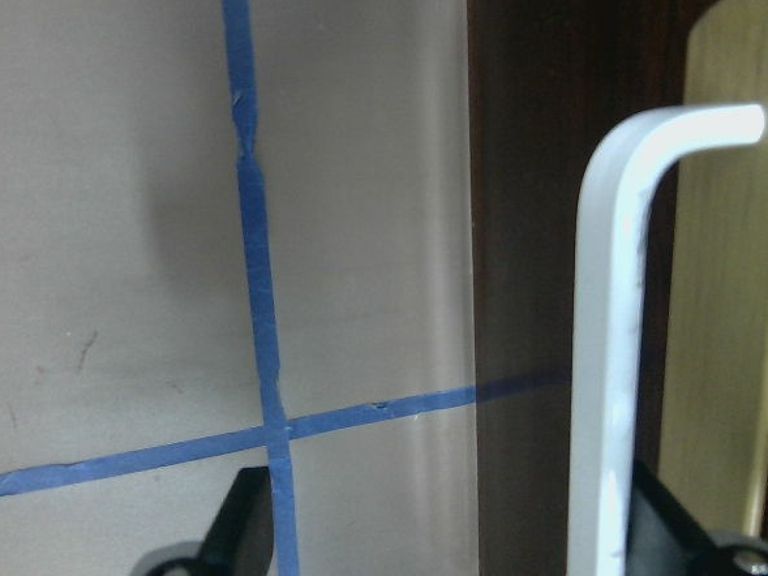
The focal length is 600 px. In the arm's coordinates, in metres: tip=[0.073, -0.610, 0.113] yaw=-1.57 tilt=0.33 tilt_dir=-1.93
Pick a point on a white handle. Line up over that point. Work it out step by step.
White handle: pixel (609, 343)
Spot straight below the gripper: (335, 337)
Error right in the image ~ 0.030 m
Error up in the image ~ 0.045 m
Image right, in the arm's axes = (cos(yaw), sin(yaw)) = (cos(-1.57), sin(-1.57)) = (0.001, -1.000)
Image up, in the arm's axes = (-sin(yaw), cos(yaw)) = (1.000, 0.001)
Move = error right * image right + error up * image up = 0.030 * (0.001, -1.000) + 0.045 * (1.000, 0.001) = (0.045, -0.030) m
Target = tip + move = (0.073, -0.610) + (0.045, -0.030) = (0.118, -0.640) m
Length of the move = sqrt(0.045**2 + (-0.030)**2) = 0.054 m
Lined up to begin with (within 0.02 m)? 0.054 >= 0.02, so no
